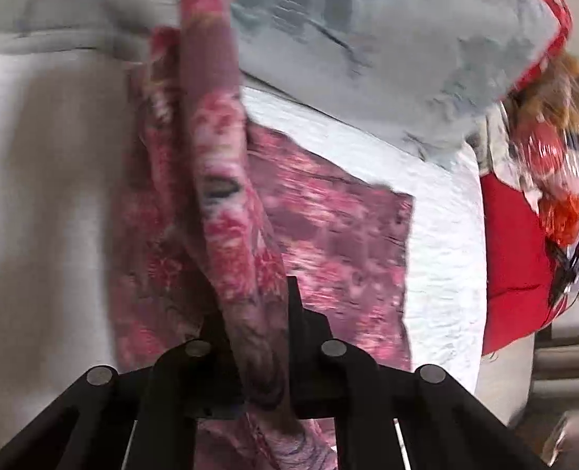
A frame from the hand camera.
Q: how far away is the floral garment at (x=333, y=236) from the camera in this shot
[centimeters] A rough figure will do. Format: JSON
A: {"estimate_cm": 30}
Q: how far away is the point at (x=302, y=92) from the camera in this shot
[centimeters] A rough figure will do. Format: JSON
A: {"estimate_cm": 29}
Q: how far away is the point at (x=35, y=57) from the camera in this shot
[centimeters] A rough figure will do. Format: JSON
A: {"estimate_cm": 18}
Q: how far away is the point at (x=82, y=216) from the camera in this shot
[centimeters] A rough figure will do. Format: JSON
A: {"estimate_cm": 19}
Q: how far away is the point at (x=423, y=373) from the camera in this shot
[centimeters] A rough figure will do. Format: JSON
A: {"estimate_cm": 7}
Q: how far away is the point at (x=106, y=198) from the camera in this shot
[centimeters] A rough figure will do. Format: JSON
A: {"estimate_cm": 20}
